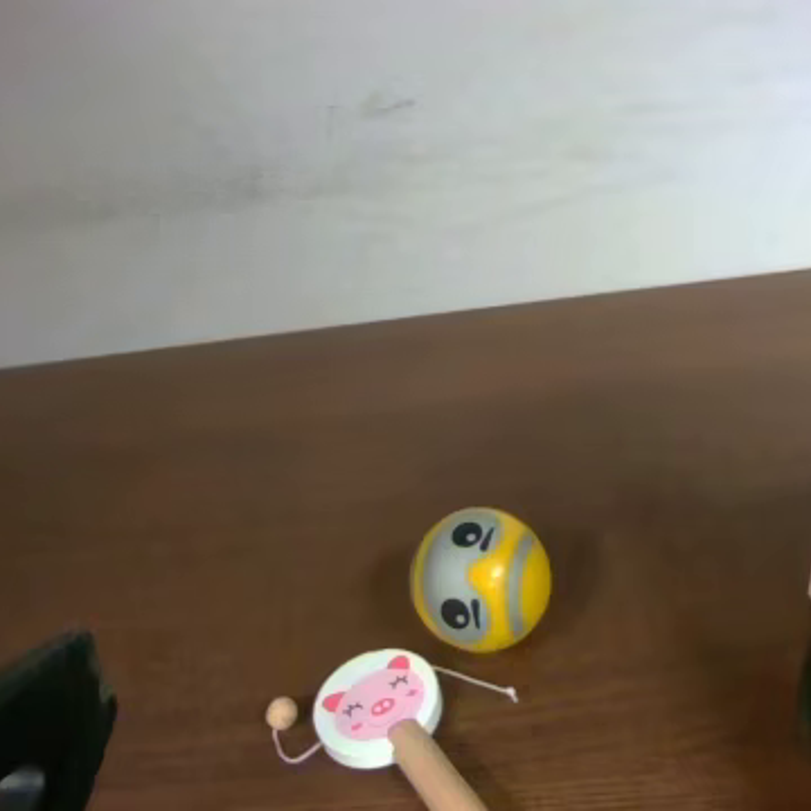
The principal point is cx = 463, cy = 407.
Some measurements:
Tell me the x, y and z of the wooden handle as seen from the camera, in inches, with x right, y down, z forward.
[-0.5, 4.9, 10.0]
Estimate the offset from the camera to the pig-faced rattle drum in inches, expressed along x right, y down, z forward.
[-1.3, 4.5, 11.1]
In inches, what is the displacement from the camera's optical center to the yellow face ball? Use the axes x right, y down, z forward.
[0.3, 2.3, 11.1]
